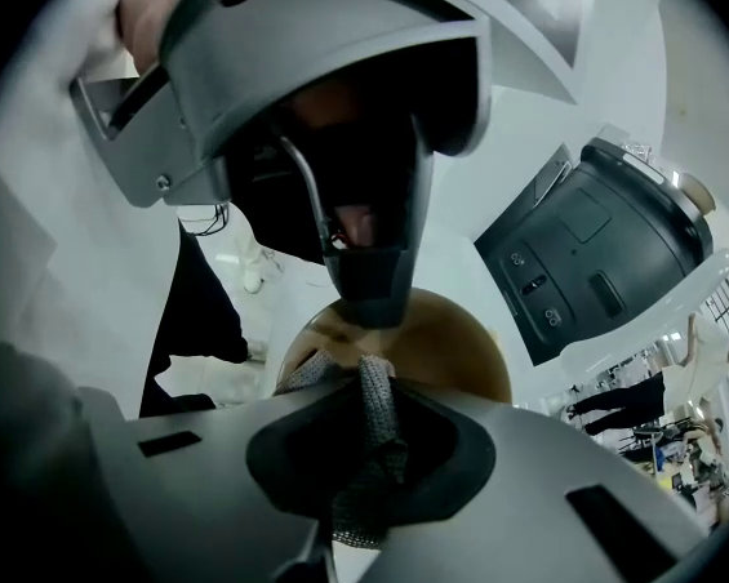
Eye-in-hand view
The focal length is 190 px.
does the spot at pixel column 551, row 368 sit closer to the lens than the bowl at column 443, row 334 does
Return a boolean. False
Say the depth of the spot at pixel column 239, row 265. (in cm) Approx. 106.5cm
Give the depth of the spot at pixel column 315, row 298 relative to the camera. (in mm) Approx. 273mm
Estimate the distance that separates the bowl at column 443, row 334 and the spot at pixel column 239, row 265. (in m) Approx. 1.256m
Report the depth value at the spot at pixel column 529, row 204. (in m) Approx. 0.706m
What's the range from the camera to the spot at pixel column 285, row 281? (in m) Approx. 0.274m
